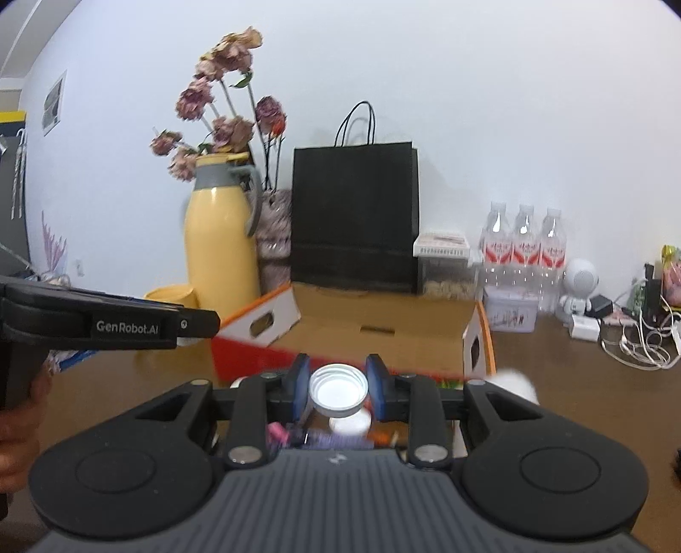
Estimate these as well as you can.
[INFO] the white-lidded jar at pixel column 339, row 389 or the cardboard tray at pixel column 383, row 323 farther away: The cardboard tray.
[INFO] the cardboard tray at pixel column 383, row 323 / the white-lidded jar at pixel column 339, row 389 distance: 16 inches.
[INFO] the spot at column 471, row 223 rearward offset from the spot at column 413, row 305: 5 inches.
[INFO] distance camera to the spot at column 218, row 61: 16 inches.
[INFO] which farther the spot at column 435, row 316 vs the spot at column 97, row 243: The spot at column 97, row 243.
